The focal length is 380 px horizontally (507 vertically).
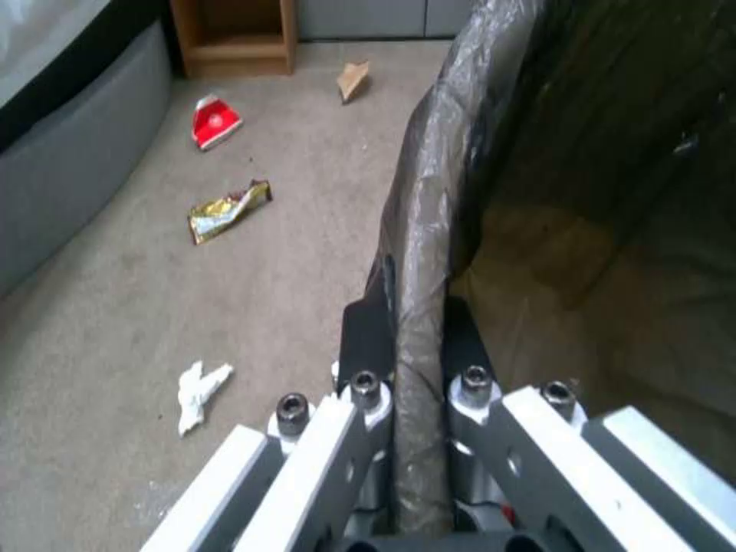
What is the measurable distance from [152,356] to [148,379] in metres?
0.039

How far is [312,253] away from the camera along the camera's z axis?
811mm

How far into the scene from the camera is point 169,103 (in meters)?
1.272

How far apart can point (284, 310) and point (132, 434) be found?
27.6 centimetres

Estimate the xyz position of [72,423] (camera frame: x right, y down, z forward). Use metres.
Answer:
(-0.446, 0.160, 0.566)

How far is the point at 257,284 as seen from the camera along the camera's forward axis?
75.8 centimetres

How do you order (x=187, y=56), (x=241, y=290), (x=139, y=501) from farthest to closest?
(x=187, y=56)
(x=241, y=290)
(x=139, y=501)

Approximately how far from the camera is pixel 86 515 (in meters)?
0.485

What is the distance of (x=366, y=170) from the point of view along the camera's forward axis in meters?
1.036

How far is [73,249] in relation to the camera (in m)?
0.816

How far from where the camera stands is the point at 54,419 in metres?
0.570

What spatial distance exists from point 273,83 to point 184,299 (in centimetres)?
89.9

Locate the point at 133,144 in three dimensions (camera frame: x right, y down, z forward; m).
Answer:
(-0.647, -0.284, 1.035)

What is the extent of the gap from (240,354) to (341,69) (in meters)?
1.146

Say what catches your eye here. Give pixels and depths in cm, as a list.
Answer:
- tissue (198, 392): 58.9 cm

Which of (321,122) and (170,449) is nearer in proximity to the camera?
(170,449)

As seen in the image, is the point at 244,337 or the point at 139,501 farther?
the point at 244,337

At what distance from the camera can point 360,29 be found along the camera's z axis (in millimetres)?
1718
